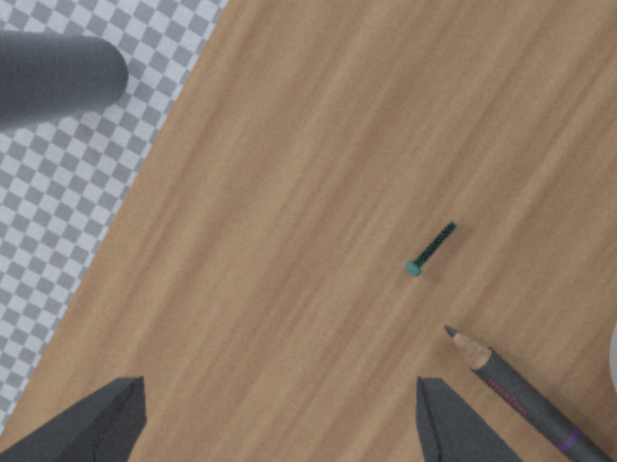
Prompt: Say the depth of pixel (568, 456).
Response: 219 mm

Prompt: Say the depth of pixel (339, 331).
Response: 220 mm

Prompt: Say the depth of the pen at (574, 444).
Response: 217 mm

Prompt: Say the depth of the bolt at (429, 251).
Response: 210 mm

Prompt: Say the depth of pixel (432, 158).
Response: 206 mm

